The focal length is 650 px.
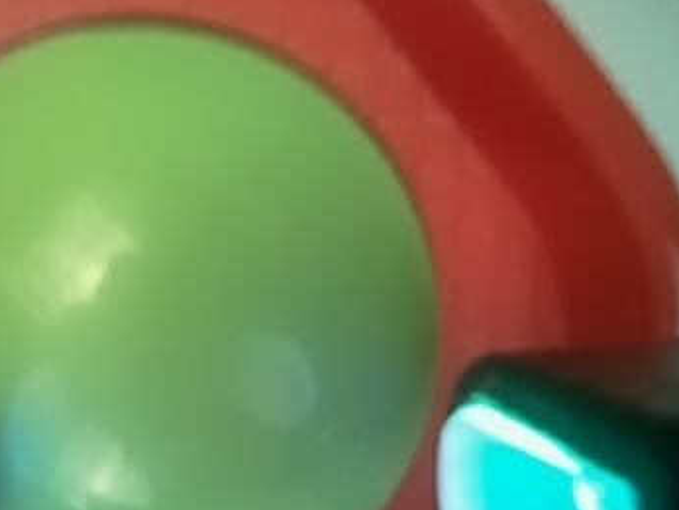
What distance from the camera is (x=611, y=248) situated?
105mm

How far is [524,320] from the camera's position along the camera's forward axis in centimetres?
11.8

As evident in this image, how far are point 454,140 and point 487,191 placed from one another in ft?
0.034

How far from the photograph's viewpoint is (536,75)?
9.3cm

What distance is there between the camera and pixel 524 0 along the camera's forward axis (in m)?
0.091

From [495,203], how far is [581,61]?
0.028 m

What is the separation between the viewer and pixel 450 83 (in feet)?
0.343

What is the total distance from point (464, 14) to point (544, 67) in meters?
0.013

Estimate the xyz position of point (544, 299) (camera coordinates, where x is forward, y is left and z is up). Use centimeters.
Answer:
(11.9, -3.5, -0.8)

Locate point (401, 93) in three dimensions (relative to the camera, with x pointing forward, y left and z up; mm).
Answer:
(108, -10, 26)

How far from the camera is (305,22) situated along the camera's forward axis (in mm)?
103

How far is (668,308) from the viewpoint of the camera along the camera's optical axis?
0.337 feet

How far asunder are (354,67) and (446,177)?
2.4 cm

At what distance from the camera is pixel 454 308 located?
0.114 meters

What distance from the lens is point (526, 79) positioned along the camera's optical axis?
9.4cm

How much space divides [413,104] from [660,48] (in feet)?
0.160

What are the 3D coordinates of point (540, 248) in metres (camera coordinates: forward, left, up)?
(0.118, -0.034, 0.001)
